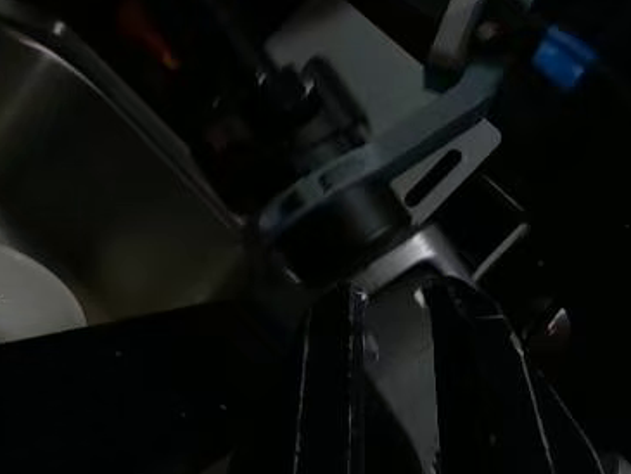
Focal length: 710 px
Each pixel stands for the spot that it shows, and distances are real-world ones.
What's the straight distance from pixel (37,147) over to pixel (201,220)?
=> 174 millimeters
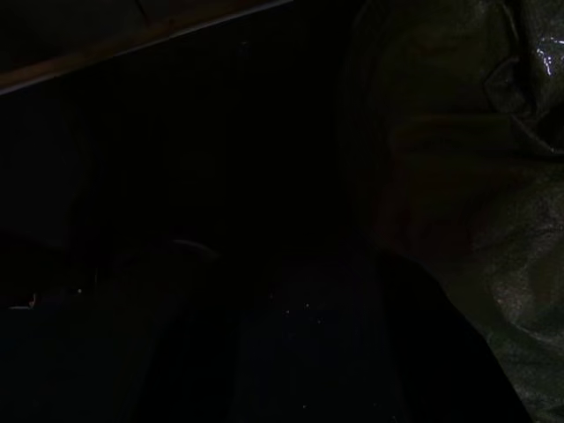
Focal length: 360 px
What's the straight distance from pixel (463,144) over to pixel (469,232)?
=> 55 millimeters
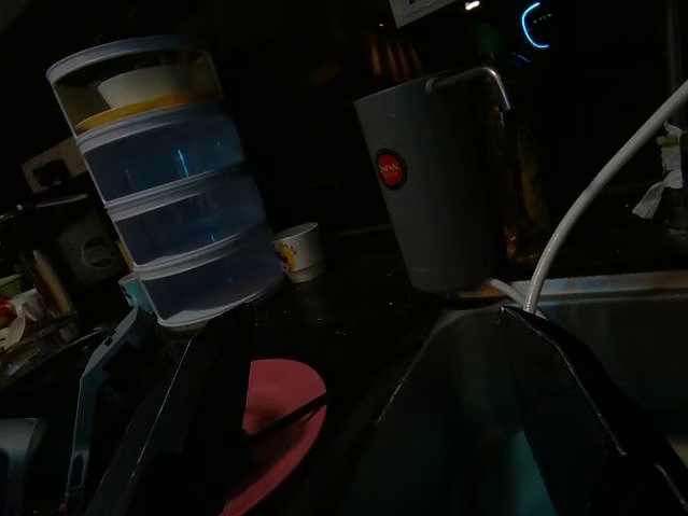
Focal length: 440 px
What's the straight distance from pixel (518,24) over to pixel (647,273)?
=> 308 millimeters
